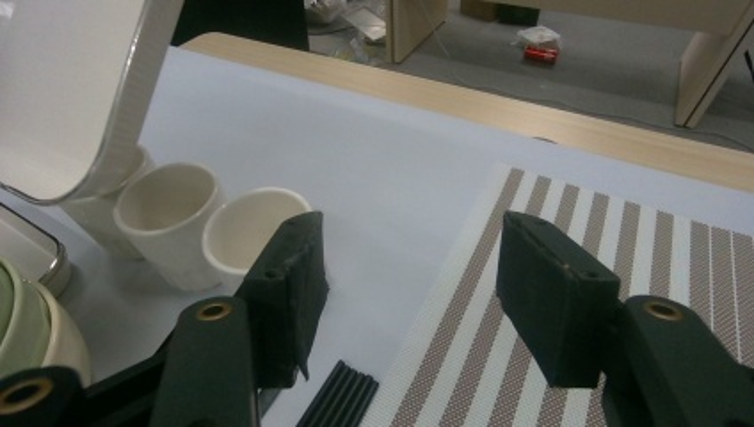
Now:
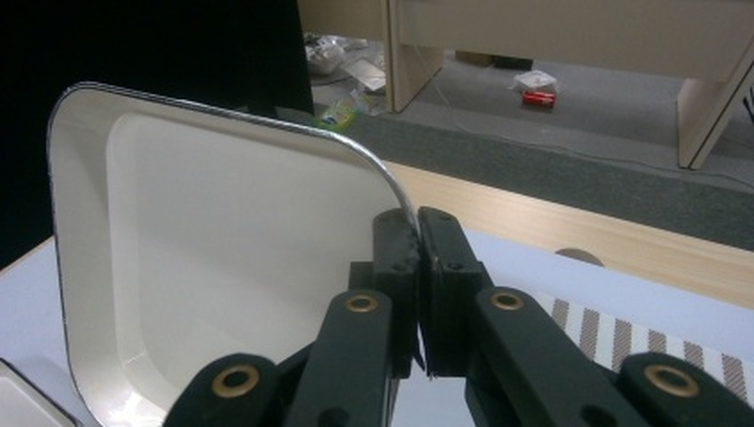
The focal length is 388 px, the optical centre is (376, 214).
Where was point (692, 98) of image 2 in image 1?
[695, 56]
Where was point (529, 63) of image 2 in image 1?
[534, 17]
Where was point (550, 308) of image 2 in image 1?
[506, 175]
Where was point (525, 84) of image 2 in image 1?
[528, 39]
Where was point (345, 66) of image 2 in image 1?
[346, 15]
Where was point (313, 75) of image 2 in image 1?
[312, 24]
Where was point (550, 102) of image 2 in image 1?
[552, 57]
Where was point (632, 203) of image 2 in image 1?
hidden
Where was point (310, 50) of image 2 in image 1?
out of view
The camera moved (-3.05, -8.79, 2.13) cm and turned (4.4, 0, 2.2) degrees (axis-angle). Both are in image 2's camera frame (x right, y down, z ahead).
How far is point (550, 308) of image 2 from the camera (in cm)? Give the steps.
In image 1: (506, 175)
Lens distortion: small
Corrected for the turn = (506, 175) rotated by (-4.4, 0, -2.2) degrees = (504, 200)
Disparity in y = 200 - 308 = -108 px
Pixels from centre = 200 - 214 = -14 px
Depth = (focal length * move down - pixels from centre * move ahead) / disparity = (388 * (-8.79) - (-14) * 2.13) / (-108) = (-3410.52 - (-29.82)) / (-108) = -3380.7 / (-108) = 31.3 cm
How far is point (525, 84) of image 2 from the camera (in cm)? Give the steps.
In image 1: (528, 39)
Lens distortion: small
Corrected for the turn = (528, 39) rotated by (-4.4, 0, -2.2) degrees = (517, 68)
Disparity in y = 68 - 84 = -16 px
Pixels from centre = 68 - 214 = -146 px
Depth = (focal length * move down - pixels from centre * move ahead) / disparity = (388 * (-8.79) - (-146) * 2.13) / (-16) = (-3410.52 - (-310.98)) / (-16) = -3099.54 / (-16) = 193.7 cm
